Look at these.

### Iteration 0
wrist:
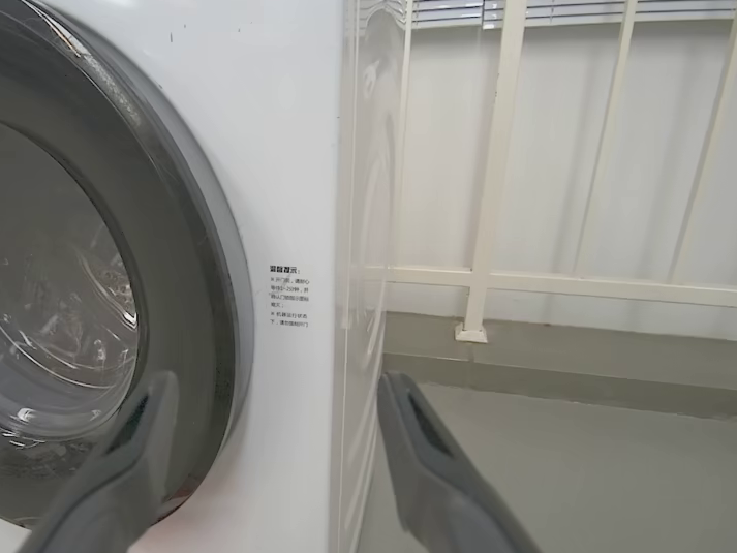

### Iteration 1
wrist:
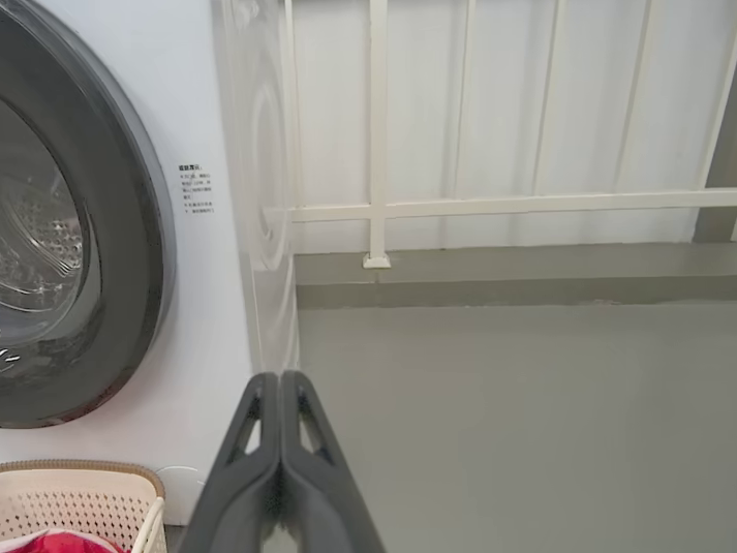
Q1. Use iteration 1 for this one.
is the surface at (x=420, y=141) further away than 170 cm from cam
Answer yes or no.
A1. no

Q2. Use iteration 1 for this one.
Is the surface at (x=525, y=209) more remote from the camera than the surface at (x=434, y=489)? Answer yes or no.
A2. yes

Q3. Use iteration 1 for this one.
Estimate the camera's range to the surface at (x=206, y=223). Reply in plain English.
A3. Maybe 45.1 cm.

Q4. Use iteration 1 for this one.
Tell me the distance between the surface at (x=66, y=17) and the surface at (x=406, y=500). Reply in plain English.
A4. roughly 66.1 cm

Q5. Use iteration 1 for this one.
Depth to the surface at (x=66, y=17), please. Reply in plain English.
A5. About 38.1 cm.

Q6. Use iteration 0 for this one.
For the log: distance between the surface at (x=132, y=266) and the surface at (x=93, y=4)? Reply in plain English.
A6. Around 16.7 cm.

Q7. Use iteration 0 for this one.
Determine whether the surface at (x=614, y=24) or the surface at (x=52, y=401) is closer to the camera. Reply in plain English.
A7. The surface at (x=52, y=401) is closer to the camera.

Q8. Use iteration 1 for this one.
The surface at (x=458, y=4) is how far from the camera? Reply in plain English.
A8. Maybe 119.2 cm.

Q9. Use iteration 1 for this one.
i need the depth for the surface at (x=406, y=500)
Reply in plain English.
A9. Approximately 68.1 cm.

